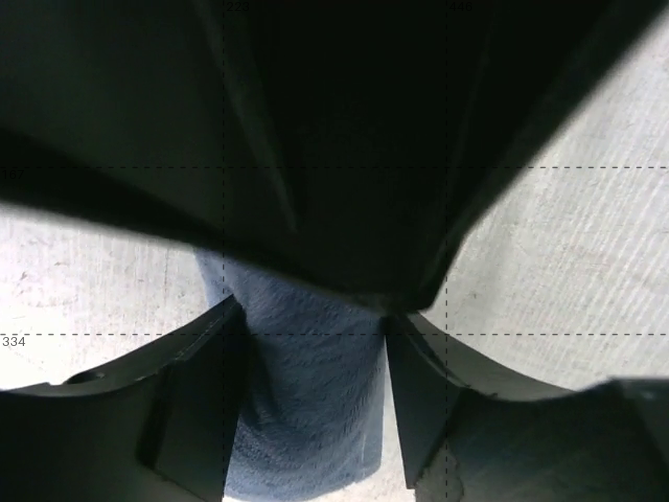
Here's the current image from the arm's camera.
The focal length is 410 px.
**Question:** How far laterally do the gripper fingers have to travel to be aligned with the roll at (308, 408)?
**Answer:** 0.2 cm to the left

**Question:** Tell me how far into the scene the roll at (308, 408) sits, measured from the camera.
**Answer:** 13.1 cm

